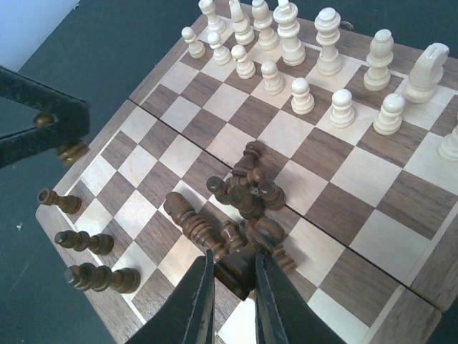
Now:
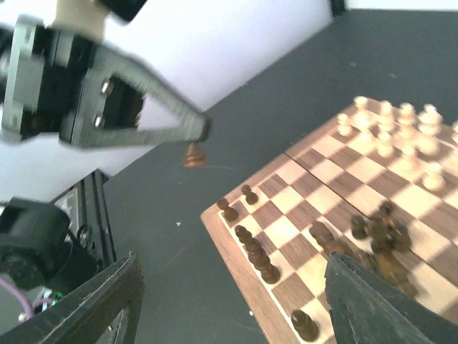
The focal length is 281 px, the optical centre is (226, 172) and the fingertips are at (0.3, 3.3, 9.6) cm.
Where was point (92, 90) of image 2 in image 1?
out of view
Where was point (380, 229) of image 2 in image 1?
[242, 193]
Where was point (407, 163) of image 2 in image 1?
[270, 83]
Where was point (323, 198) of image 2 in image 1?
[180, 155]
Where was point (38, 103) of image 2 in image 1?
out of view
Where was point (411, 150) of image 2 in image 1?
[269, 65]
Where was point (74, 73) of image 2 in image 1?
out of view
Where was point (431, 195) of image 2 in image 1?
[302, 121]
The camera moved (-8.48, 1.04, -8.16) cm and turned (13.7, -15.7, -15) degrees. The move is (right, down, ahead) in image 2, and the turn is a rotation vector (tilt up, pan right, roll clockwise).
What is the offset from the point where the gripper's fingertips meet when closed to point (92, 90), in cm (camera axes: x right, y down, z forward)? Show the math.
In image 1: out of view, so can't triangulate
Depth ≈ 16.6 cm
Right of the camera = (x − centre x) × depth / focal length = (92 − 226) × 16.6 / 281 = -7.9 cm
Down from the camera = (y − centre y) × depth / focal length = (90 − 172) × 16.6 / 281 = -4.8 cm
Offset = (right, down, depth) − fingertips = (-7.9, -4.8, 16.6) − (0.3, 3.3, 9.6) = (-8.2, -8.1, 7.0) cm
Between the fingers? no
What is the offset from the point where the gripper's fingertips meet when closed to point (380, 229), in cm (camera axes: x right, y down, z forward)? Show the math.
In image 1: (242, 193)
Lens distortion: small
With the camera's turn undone = (242, 193) rotated by (-13.7, 15.7, 15) degrees = (309, 281)
Parallax in x = 309 − 380 = -71 px
Pixels from centre = 309 − 226 = 83 px
Depth = (focal length × move right − pixels from centre × move ahead) / parallax = (281 × (-8.48) − 83 × (-8.16)) / (-71) = (-2382.88 − (-677.28)) / (-71) = -1705.6 / (-71) = 24.0 cm
Right of the camera ≈ 13.4 cm
Down from the camera ≈ 4.8 cm
Offset = (right, down, depth) − fingertips = (13.4, 4.8, 24.0) − (0.3, 3.3, 9.6) = (13.1, 1.5, 14.4) cm
Between the fingers? no
